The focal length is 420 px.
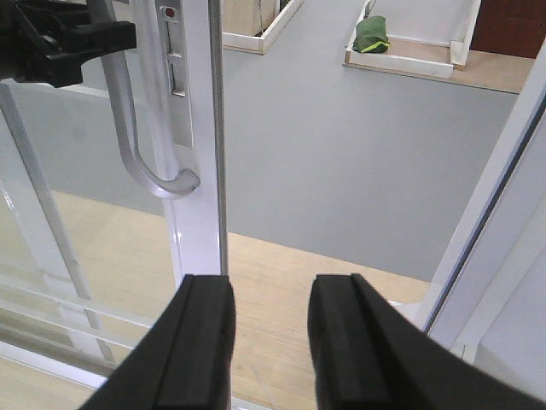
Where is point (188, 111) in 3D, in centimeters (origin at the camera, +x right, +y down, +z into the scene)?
(-8.8, -8.4, 44.6)

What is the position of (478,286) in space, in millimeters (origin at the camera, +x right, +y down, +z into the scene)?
(226, 105, 470)

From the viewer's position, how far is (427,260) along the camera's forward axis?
1436 millimetres

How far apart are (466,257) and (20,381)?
3.566ft

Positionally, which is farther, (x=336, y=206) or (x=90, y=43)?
(x=336, y=206)

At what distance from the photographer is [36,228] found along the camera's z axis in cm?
73.2

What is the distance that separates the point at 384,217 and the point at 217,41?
128.9 cm

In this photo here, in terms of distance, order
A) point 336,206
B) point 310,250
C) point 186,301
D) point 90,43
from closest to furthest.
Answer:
1. point 186,301
2. point 90,43
3. point 310,250
4. point 336,206

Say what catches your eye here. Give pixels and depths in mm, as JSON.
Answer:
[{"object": "curved silver handle", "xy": [129, 130], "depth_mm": 425}, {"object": "lock plate", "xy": [174, 68], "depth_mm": 418}]

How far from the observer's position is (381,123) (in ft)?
6.761

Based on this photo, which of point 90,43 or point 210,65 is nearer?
point 90,43

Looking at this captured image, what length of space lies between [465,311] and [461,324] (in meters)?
0.026

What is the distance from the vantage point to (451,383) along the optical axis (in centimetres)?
6.9

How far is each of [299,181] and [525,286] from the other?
1.252 meters

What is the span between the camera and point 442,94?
2.326m

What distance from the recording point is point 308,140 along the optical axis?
75.23 inches

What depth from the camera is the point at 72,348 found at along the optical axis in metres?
0.996

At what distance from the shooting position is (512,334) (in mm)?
512
